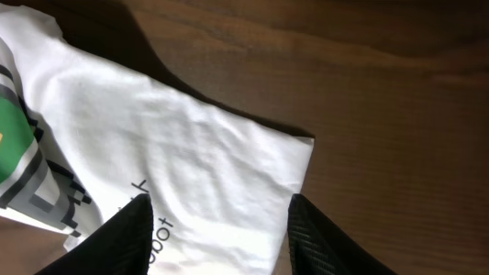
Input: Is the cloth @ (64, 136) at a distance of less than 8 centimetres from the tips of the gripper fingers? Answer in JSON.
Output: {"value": false}
